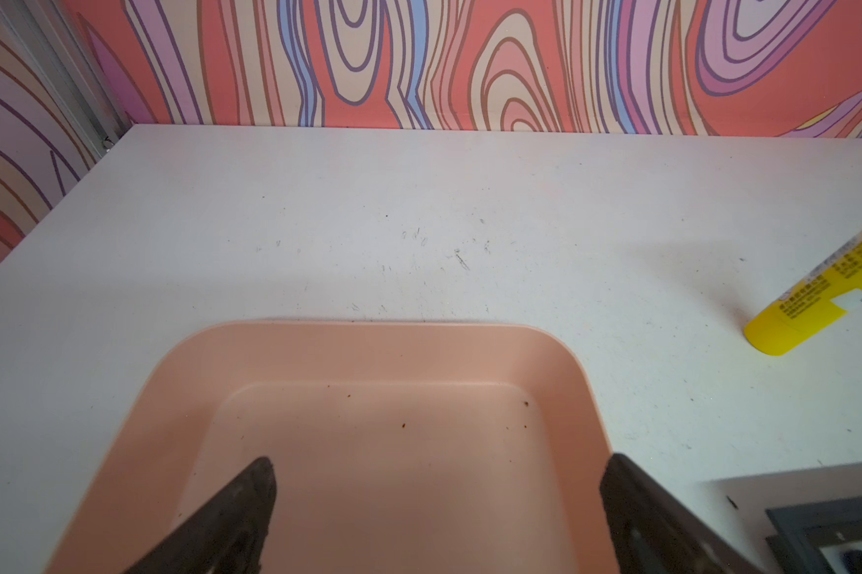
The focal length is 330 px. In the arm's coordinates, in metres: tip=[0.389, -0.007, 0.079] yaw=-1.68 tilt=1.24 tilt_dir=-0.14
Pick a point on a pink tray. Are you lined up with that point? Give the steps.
Pink tray: at (431, 437)
Spot straight below the gripper: (420, 532)
Gap right in the image ≈ 0.004 m
Gap up in the image ≈ 0.038 m
Image right, in the arm's axes = (cos(yaw), sin(yaw)) = (cos(-1.68), sin(-1.68)) = (-0.109, -0.994)
Image up, in the arm's axes = (-sin(yaw), cos(yaw)) = (0.994, -0.109)
Move = gap right · image right + gap up · image up = 0.004 · (-0.109, -0.994) + 0.038 · (0.994, -0.109) = (0.037, -0.008) m
New position = tip + move = (0.389, -0.007) + (0.037, -0.008) = (0.426, -0.015) m
Length of the move = √(0.037² + (-0.008)²) = 0.038 m
Lined up (within 0.02 m)? 0.038 ≥ 0.02, so no
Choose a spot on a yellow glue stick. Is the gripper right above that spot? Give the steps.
Yellow glue stick: at (808, 300)
Spot straight below the gripper: (420, 532)
Gap right in the image ≈ 0.221 m
Gap up in the image ≈ 0.099 m
Image right, in the arm's axes = (cos(yaw), sin(yaw)) = (cos(-1.68), sin(-1.68)) = (-0.109, -0.994)
Image up, in the arm's axes = (-sin(yaw), cos(yaw)) = (0.994, -0.109)
Move = gap right · image right + gap up · image up = 0.221 · (-0.109, -0.994) + 0.099 · (0.994, -0.109) = (0.074, -0.230) m
New position = tip + move = (0.389, -0.007) + (0.074, -0.230) = (0.463, -0.237) m
Length of the move = √(0.074² + (-0.230)²) = 0.242 m
Lined up (within 0.02 m)? 0.242 ≥ 0.02, so no
